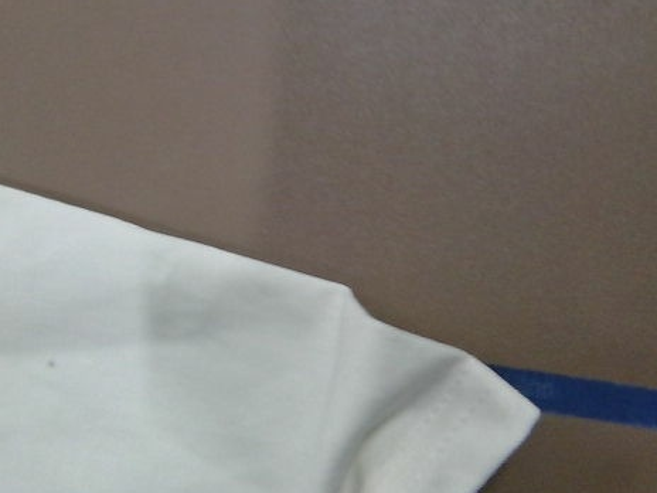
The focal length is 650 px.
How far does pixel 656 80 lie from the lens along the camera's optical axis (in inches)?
6.48

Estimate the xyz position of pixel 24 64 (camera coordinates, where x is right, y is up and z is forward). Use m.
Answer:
(-0.083, 0.050, 0.178)

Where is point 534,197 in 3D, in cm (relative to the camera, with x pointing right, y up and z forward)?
(5.3, 1.2, 16.8)

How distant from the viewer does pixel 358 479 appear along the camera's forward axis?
0.169 metres

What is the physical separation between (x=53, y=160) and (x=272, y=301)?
0.072m

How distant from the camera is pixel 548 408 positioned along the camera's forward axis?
0.552 ft

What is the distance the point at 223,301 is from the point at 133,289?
0.97 inches

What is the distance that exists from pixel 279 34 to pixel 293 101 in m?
0.018

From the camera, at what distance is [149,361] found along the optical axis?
0.176 m

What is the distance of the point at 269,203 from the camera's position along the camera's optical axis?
6.81 inches

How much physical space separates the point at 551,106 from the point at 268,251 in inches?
3.22

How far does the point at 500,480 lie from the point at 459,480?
1.2 centimetres

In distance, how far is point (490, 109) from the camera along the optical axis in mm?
168

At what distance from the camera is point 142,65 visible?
0.175 metres

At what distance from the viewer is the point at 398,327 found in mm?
171

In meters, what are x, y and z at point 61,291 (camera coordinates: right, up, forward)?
(-0.073, -0.012, 0.177)

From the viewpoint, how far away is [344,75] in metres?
0.171

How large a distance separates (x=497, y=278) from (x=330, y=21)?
80 millimetres
